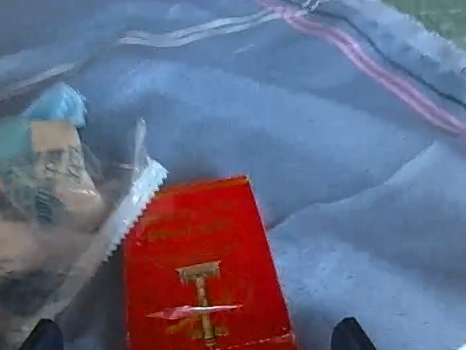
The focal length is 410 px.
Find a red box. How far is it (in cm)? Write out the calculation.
Position in the image: (208, 294)
Endpoints: (125, 313), (280, 286)
Size in pixels = √((280 − 125)² + (313 − 286)²) = 157 px
Actual size ≈ 5.5 cm
Distance = focal length × actual size / size in pixels = 410 × 5.5 / 157 = 14.4 cm
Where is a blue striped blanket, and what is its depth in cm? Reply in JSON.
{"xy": [344, 136], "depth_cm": 22.1}
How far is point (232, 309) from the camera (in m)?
0.135
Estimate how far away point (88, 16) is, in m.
0.352
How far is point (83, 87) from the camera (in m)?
0.262
